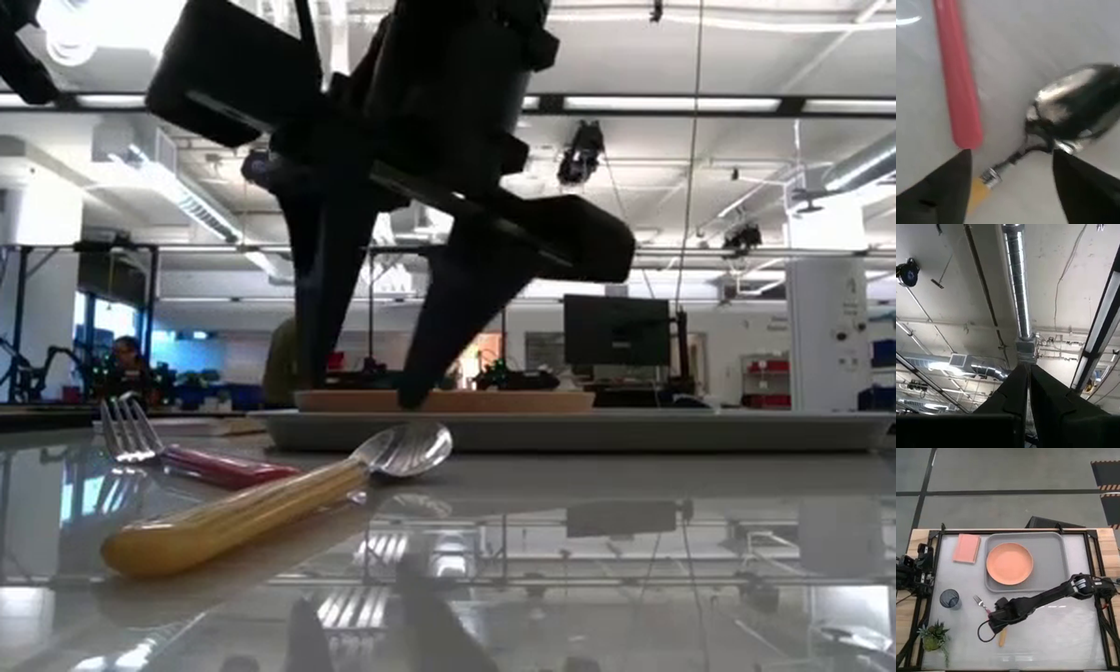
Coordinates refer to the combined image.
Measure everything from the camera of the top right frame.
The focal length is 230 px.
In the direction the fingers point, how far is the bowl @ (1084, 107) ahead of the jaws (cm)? 1.7
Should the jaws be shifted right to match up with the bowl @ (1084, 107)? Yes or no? yes
